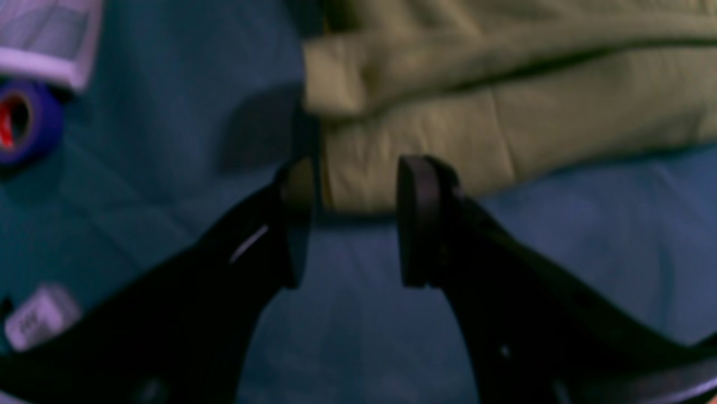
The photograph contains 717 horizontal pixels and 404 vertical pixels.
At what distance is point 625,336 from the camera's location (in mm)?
48

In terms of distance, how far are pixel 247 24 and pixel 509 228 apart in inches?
8.19

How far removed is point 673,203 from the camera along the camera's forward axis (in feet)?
0.63

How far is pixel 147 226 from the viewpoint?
188 mm

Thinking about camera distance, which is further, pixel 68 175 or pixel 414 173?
pixel 68 175

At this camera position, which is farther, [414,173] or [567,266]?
[567,266]

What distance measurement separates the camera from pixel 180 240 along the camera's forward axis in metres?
0.19

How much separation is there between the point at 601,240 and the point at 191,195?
26.1 cm

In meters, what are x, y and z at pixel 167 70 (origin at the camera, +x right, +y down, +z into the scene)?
(-0.123, -0.084, 0.188)

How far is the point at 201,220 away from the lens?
189 millimetres

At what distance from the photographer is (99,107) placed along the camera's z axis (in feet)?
0.61

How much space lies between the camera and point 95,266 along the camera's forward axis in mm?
187

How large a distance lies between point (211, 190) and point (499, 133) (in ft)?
0.57

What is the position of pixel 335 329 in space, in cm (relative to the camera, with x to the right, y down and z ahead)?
(-1.8, 7.8, 19.2)

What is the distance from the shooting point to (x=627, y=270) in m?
0.19

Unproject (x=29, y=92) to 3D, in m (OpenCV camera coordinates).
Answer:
(-0.192, -0.065, 0.170)

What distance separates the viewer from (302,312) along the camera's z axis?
192 millimetres

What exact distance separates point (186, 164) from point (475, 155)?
17.3 centimetres

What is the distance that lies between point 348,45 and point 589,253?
193 mm

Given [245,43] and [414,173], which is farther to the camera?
[245,43]

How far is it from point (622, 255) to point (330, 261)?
0.613 ft
